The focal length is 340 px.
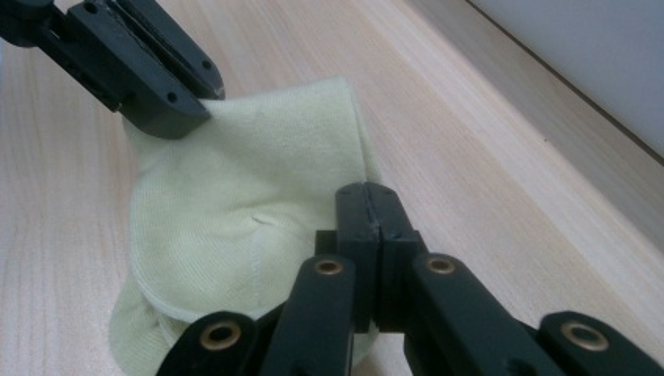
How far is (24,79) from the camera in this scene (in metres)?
0.174

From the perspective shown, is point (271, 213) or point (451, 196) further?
point (451, 196)

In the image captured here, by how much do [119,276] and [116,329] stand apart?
2.0 centimetres

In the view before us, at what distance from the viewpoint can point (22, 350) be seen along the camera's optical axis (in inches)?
4.32

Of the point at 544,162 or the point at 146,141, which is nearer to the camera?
the point at 146,141

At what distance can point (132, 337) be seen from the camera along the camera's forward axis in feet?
0.322

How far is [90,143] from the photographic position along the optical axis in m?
0.152

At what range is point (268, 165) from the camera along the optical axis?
0.328 feet

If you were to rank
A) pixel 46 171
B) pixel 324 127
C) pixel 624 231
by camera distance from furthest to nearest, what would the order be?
pixel 46 171, pixel 624 231, pixel 324 127

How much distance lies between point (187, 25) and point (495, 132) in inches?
6.85

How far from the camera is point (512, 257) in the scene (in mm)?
121

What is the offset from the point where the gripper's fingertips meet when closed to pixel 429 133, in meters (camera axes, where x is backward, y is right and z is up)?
(-0.037, 0.034, 0.030)

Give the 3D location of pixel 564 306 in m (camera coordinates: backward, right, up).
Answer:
(-0.112, 0.077, -0.039)

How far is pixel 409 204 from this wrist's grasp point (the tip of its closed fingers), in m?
0.030

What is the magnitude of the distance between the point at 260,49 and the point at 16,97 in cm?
12.2

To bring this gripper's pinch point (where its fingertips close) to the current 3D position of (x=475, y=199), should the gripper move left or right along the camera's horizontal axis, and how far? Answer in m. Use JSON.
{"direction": "right", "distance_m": 0.047}

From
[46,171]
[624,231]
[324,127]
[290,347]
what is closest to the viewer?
[290,347]

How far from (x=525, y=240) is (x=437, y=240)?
3.2 centimetres

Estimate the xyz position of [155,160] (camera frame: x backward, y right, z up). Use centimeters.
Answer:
(-10.3, -5.3, 0.8)

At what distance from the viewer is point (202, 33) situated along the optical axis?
7.43 inches

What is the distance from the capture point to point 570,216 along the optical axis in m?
0.128

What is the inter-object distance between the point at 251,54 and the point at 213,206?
0.107m

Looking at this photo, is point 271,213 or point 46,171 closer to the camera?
point 271,213

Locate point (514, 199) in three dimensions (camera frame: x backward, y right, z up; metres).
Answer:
(-0.132, 0.071, -0.005)

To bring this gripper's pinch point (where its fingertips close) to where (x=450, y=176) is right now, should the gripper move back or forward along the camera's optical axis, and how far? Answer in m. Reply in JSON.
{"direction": "forward", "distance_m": 0.026}

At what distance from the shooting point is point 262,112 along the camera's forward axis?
93 mm

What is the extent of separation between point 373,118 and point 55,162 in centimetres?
14.1
